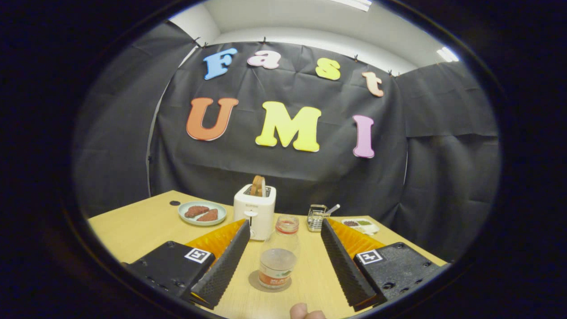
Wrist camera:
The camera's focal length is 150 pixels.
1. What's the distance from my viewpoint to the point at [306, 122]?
0.794 metres
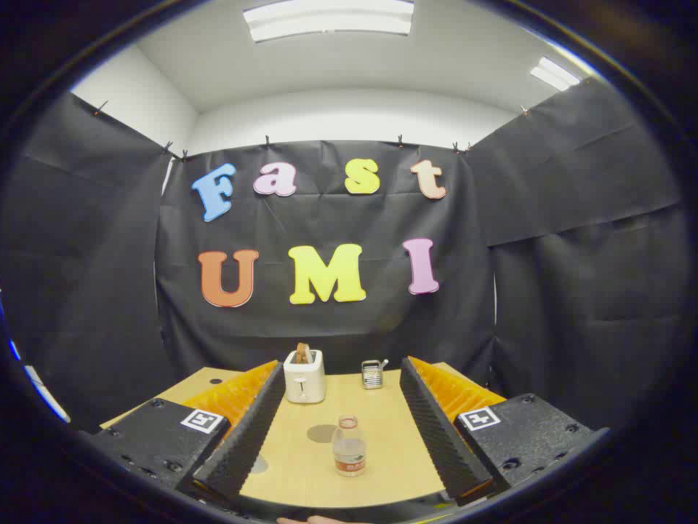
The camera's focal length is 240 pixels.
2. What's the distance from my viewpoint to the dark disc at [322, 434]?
0.474 metres
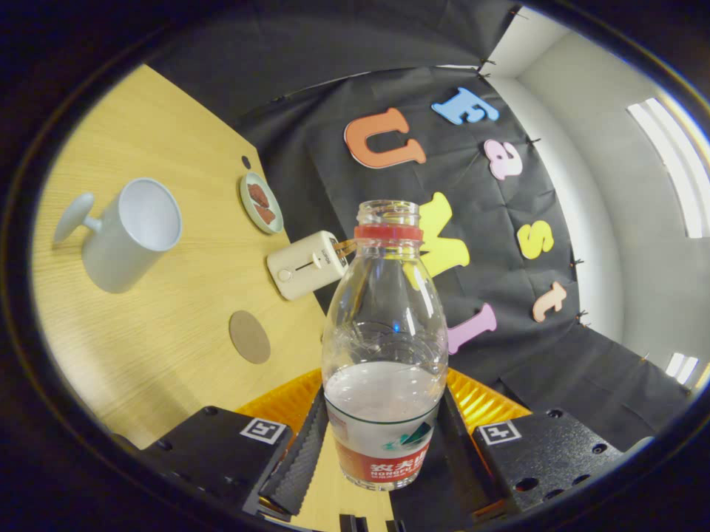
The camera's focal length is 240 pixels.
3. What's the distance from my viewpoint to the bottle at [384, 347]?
0.087 metres
